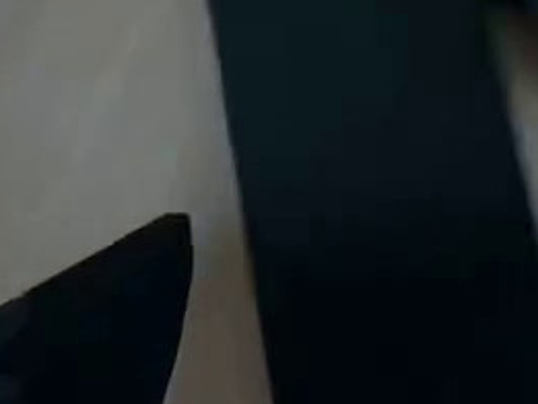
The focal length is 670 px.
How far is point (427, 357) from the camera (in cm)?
12.9
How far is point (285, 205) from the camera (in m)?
0.134
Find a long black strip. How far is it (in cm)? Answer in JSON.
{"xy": [413, 339], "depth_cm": 12.9}
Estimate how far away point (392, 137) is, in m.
0.136
